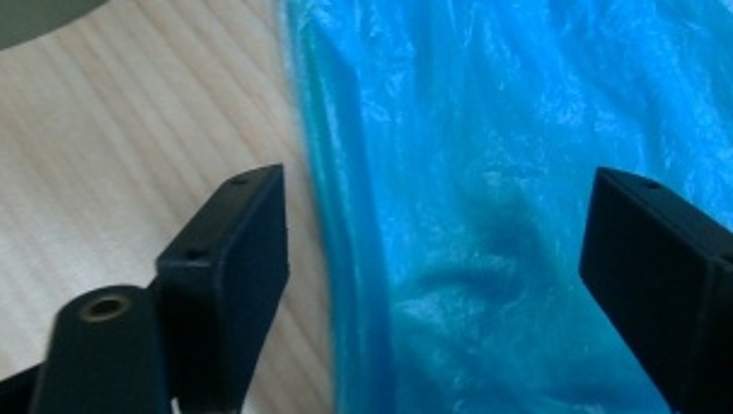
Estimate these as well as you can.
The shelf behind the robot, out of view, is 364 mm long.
Q: Camera distance of the blue bag near [526, 134]? Report lengths in centimeters.
A: 12.2cm
Q: Pixel [281, 81] is less than 20cm from camera, true? Yes or no?
A: yes
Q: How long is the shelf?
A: 364 mm
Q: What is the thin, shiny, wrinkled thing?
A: A blue plastic bag or sheet
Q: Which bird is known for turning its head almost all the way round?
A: The owl
Q: So how far is the blue bag near [526, 134] from pixel [281, 81]? Report lengths in centimeters.
A: 5.9cm
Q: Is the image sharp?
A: No, the image is somewhat soft and grainy.
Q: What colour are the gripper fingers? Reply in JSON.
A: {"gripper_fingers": "black"}
